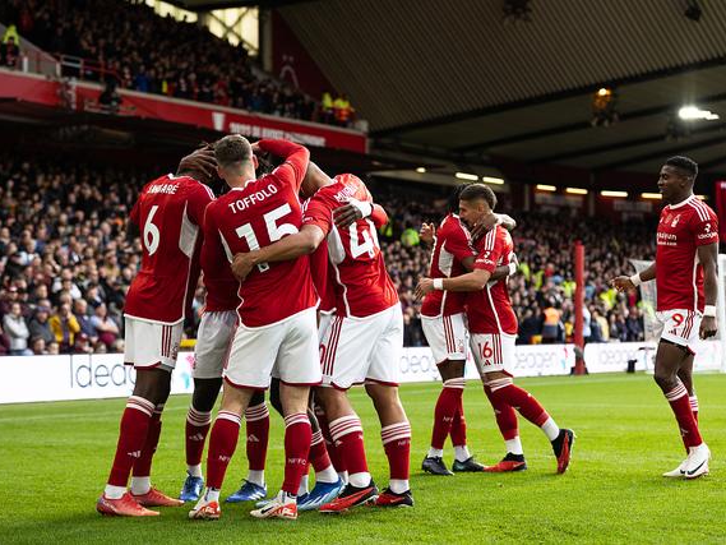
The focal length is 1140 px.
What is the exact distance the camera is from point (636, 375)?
87.2 ft

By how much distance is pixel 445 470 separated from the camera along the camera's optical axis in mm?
8860

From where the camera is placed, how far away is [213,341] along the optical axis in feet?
23.9

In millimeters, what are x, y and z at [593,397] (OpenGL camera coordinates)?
(3718, -2013, -18303)

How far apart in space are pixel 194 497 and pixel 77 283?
15.6 meters

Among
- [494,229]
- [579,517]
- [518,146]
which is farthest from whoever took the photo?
[518,146]

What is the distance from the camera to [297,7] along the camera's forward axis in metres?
37.3

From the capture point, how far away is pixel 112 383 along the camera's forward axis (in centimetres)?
1943

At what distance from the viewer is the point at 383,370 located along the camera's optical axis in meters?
7.19

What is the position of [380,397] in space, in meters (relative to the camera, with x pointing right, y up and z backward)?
(0.11, -0.79, -7.15)

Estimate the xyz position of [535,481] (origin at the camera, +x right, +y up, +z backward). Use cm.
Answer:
(124, -151, -821)

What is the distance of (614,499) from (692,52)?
29546 millimetres

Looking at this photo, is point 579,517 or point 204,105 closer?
point 579,517

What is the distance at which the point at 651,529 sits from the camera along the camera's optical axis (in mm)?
6092

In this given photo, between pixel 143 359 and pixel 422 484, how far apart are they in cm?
235

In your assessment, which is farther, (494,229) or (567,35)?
(567,35)

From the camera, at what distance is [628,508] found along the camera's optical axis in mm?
6815

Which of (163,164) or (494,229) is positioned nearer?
(494,229)

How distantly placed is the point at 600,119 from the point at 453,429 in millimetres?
32125

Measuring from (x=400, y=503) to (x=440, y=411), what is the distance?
7.13 ft

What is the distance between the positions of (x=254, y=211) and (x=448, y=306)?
3088mm

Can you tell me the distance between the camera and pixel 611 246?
49.5 meters

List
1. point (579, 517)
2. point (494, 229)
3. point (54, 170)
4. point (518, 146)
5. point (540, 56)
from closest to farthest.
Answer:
point (579, 517) < point (494, 229) < point (54, 170) < point (540, 56) < point (518, 146)
